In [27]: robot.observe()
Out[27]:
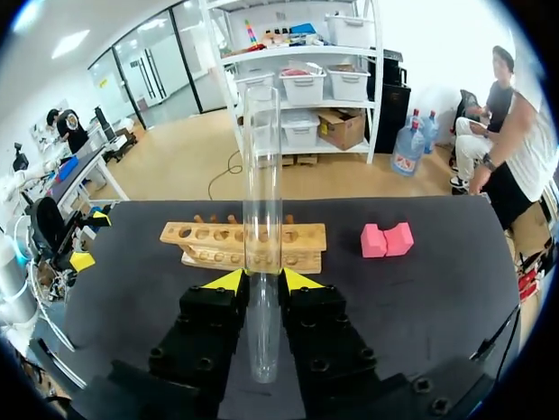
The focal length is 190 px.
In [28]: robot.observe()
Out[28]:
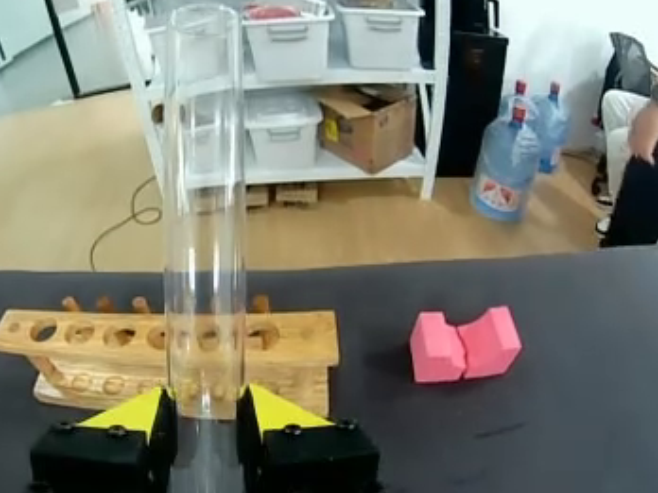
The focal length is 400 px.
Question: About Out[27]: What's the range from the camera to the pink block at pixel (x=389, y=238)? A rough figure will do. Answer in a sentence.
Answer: Its depth is about 278 mm.

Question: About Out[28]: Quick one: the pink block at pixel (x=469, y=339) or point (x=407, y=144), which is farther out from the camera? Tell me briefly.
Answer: Point (x=407, y=144), by depth.

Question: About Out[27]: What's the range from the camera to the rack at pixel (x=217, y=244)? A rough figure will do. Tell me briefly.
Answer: Close to 236 mm.

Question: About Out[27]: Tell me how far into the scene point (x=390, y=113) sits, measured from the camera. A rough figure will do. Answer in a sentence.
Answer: I'd estimate 1293 mm.

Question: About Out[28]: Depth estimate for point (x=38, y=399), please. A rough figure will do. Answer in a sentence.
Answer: Point (x=38, y=399) sits about 249 mm away.

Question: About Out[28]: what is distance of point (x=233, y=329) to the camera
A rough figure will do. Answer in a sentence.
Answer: It's 108 mm away.

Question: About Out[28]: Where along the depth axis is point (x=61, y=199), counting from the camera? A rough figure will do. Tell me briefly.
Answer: Depth: 1744 mm.

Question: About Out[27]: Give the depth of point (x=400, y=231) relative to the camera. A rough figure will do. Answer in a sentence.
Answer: It's about 264 mm away.

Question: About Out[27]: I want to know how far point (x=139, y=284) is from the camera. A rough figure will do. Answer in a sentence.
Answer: It's 282 mm away.

